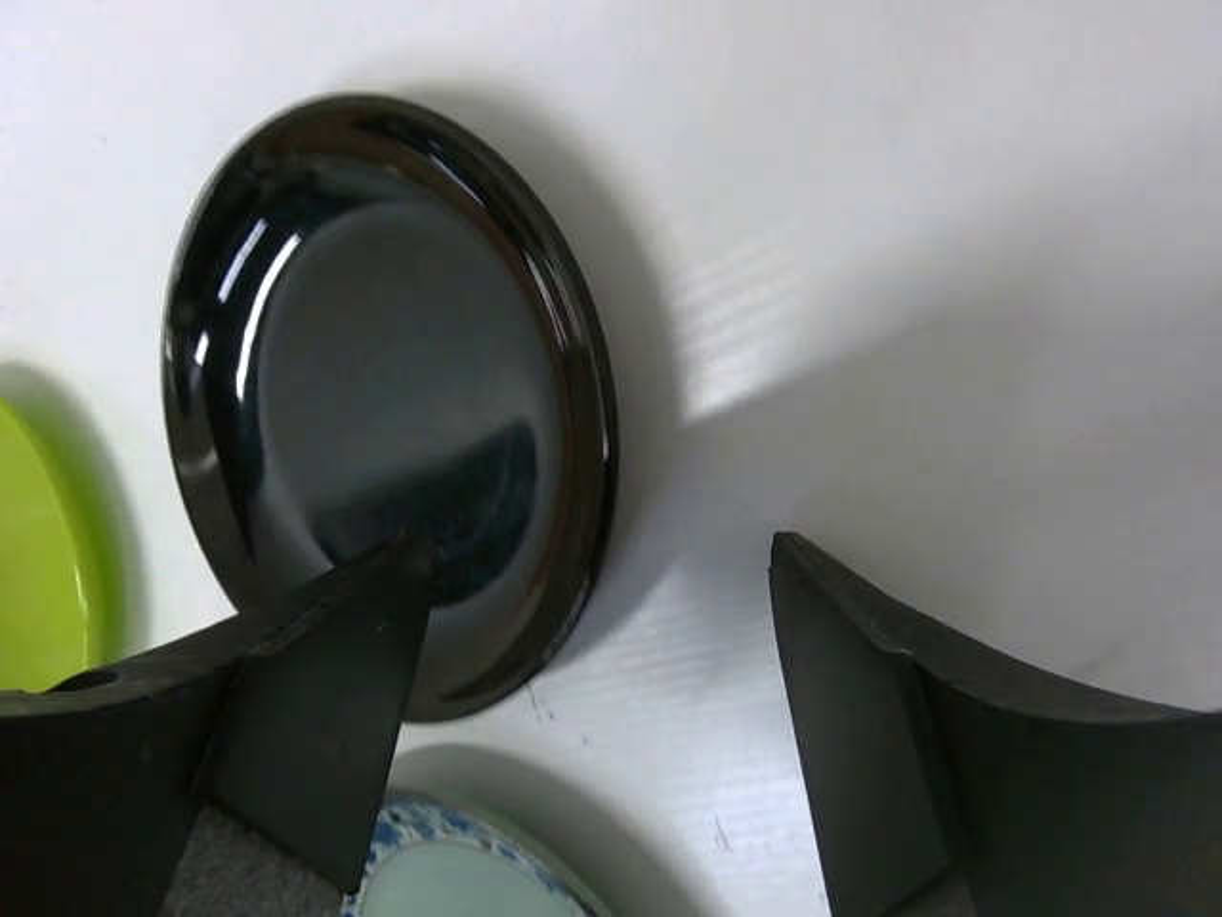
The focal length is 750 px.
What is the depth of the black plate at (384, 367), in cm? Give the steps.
Physical size ≈ 14.1 cm
Edge pixels: (338, 99), (441, 717)
Size in pixels = √((441 - 338)² + (717 - 99)²) = 627 px
Depth = focal length · physical size / size in pixels = 750 · 14.1 / 627 = 16.9 cm
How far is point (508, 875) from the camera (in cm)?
19.3
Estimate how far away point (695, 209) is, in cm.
14.6
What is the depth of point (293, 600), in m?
0.103
